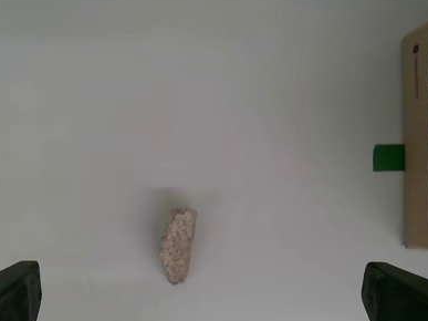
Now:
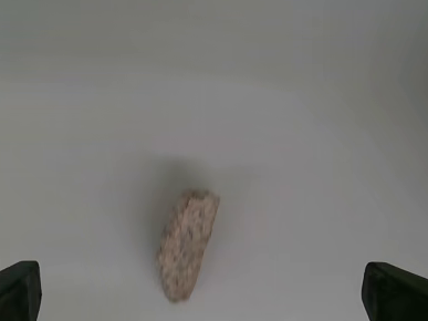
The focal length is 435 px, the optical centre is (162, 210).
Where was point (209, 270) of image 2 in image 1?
[197, 261]
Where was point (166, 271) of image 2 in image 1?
[166, 263]
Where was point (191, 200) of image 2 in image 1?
[176, 215]
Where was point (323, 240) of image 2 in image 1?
[273, 232]
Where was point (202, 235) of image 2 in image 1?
[187, 236]
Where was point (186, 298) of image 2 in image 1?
[182, 280]
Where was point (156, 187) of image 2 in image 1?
[154, 208]
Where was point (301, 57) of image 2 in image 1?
[242, 109]
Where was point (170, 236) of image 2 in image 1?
[165, 239]
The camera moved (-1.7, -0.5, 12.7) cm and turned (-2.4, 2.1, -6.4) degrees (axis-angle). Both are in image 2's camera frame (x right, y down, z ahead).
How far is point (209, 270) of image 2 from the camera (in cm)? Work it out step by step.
Same point in image 1: (197, 261)
Lens distortion: small
Without the rotation = (197, 261) rotated by (2.4, -2.1, 6.4) degrees = (176, 245)
Disparity in x = 176 - 209 = -33 px
Pixels from centre = 176 - 162 = 14 px
Depth = (focal length × move right - pixels from centre × move ahead) / disparity = (435 × (-1.7) - 14 × 12.7) / (-33) = (-739.5 - 177.8) / (-33) = -917.3 / (-33) = 27.8 cm
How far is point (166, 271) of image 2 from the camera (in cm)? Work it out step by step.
Same point in image 1: (166, 263)
Lens distortion: small
Without the rotation = (166, 263) rotated by (2.4, -2.1, 6.4) degrees = (145, 244)
Disparity in y = 244 - 271 = -27 px
Pixels from centre = 244 - 210 = 34 px
Depth = (focal length × move down - pixels from centre × move ahead) / disparity = (435 × (-0.5) - 34 × 12.7) / (-27) = (-217.5 - 431.8) / (-27) = -649.3 / (-27) = 24.0 cm
